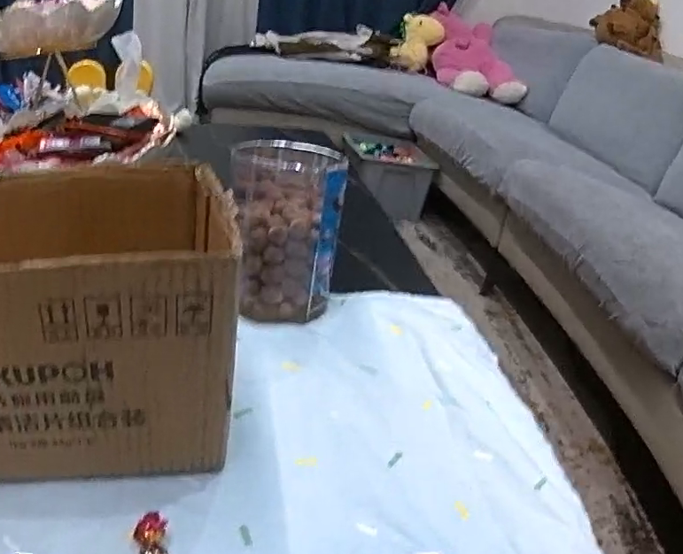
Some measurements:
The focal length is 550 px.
**Question:** What's the distance to the surface at [378, 410] from the camera position (inches)? Roughly is fine.
**Answer:** about 16 inches

**Question:** Would you say the surface at [393, 102] is behind the surface at [376, 483], depth-wise, from the camera's view?
**Answer:** yes

**Question:** How much distance separates the camera from the surface at [530, 355] (inches)? Roughly is fine.
**Answer:** about 51 inches

**Question:** Which is at less depth: the surface at [360, 419] or the surface at [625, 526]?
**Answer:** the surface at [360, 419]

